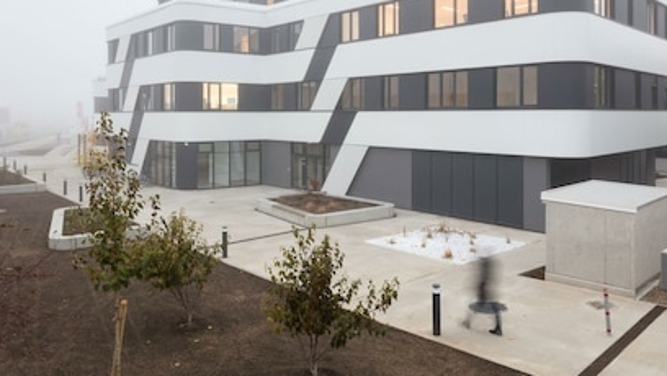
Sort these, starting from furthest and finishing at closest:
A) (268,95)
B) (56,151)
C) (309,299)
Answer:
1. (56,151)
2. (268,95)
3. (309,299)

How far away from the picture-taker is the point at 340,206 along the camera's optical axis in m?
27.2

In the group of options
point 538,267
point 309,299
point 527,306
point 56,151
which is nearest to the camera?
point 309,299

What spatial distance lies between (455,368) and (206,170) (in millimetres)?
28346

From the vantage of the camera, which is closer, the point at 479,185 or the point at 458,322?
the point at 458,322

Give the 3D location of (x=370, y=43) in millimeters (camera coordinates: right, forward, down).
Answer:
(1886, 29518, -7424)

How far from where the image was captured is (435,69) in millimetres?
26195

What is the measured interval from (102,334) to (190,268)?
2.38m

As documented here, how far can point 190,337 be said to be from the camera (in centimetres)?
1215

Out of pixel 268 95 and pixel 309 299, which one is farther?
pixel 268 95

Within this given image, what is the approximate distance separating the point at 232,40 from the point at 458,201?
19.1m

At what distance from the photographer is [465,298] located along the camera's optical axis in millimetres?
14686

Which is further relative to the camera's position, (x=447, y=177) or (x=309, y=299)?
(x=447, y=177)

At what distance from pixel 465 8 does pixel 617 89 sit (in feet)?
24.0

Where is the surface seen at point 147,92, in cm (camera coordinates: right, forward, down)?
(-1254, 3915, -648)

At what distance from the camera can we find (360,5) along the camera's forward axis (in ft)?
98.9

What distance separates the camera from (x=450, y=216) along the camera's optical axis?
26.3 metres

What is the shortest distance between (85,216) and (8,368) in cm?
312

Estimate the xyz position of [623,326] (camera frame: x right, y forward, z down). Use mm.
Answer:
(6343, 12770, 3011)

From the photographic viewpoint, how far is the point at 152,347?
459 inches

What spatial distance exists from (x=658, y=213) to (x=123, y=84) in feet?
124

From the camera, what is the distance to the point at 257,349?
11553 millimetres

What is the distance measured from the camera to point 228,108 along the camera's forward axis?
121 feet
